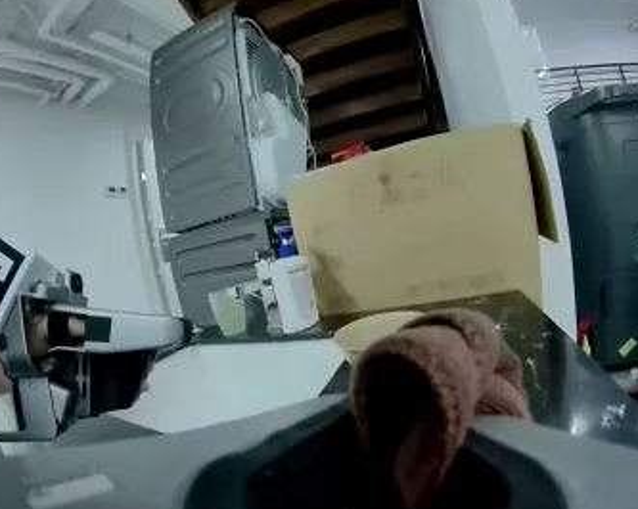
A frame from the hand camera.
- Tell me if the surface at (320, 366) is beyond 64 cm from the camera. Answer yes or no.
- no
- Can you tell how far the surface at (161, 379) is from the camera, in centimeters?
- 46.8 cm
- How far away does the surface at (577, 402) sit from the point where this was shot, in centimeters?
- 16.2 cm
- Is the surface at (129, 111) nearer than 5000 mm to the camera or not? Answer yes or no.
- yes
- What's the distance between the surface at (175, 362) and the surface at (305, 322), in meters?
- 0.278 m
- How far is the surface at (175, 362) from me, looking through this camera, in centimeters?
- 55.5 cm
